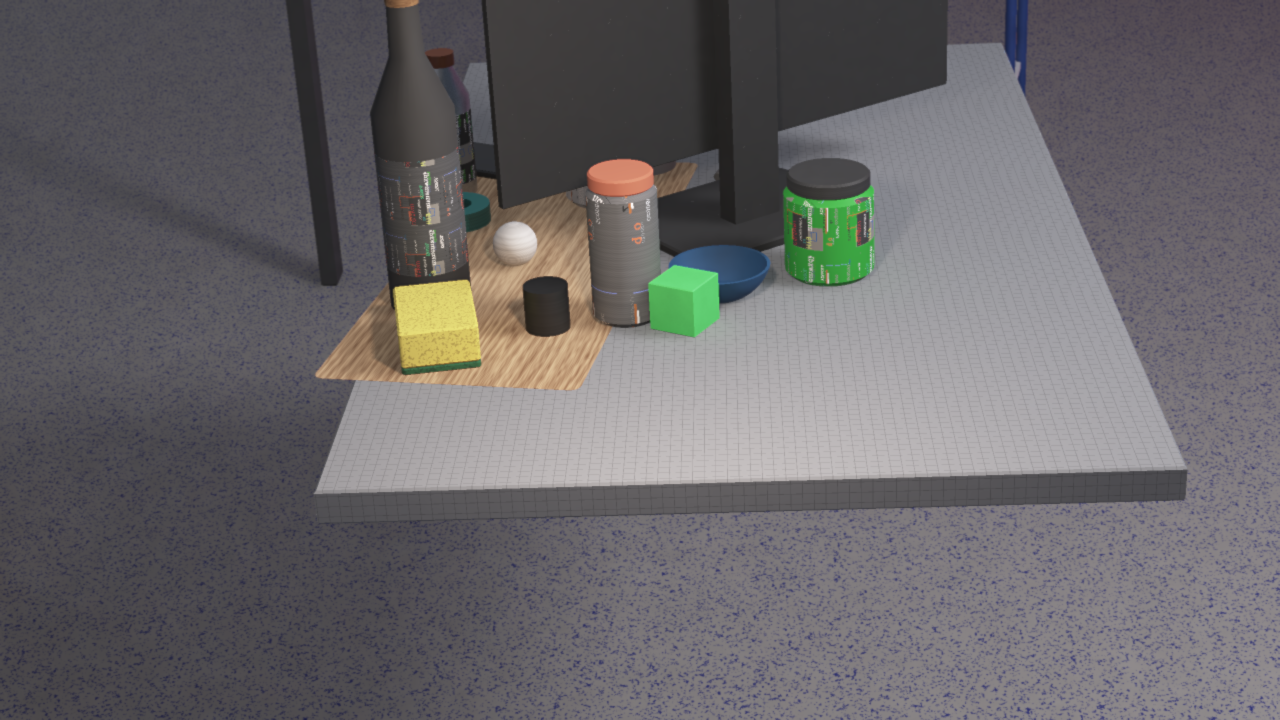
* **farther one between point <127, 648> and the bowl at <729, 267>:** Point <127, 648>
* **the monitor at <692, 93> camera depth:** 7 ft
* **the bottle at <417, 162>–the cube at <684, 301> distance:** 1 ft
